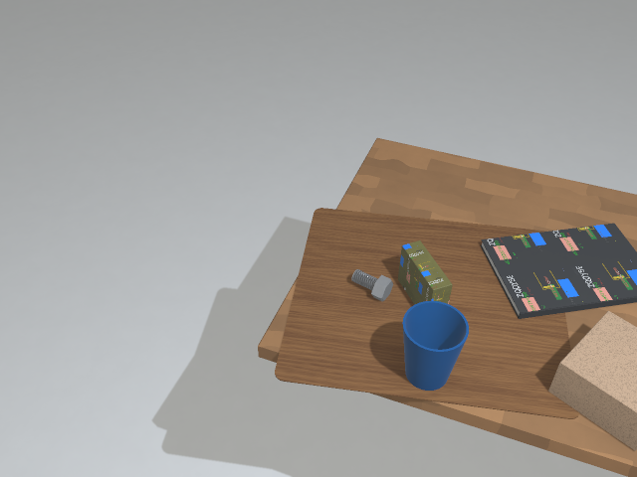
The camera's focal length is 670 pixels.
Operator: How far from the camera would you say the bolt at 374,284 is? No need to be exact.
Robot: roughly 3 ft
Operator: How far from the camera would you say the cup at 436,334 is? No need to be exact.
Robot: roughly 3 ft
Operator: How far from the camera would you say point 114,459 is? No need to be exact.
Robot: roughly 5 ft
